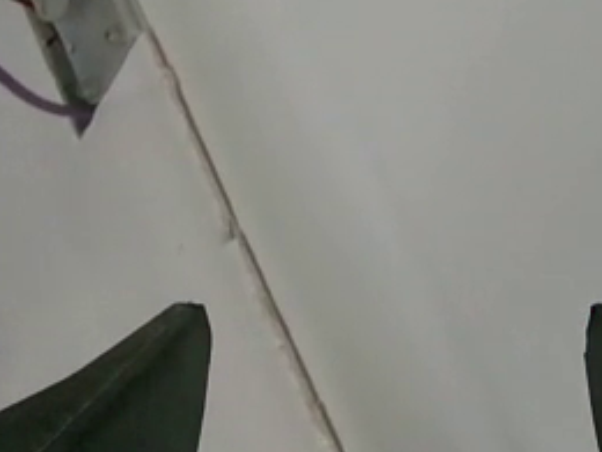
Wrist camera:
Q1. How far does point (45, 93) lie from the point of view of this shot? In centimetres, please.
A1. I'd estimate 64.7 cm.

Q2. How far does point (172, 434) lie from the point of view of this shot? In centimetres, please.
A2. I'd estimate 12.9 cm.

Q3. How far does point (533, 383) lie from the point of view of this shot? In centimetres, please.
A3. I'd estimate 34.4 cm.

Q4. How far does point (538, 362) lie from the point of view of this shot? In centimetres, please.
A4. I'd estimate 34.0 cm.

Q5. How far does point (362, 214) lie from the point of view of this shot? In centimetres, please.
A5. I'd estimate 40.4 cm.

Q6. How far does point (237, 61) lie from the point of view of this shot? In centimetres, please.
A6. I'd estimate 45.6 cm.

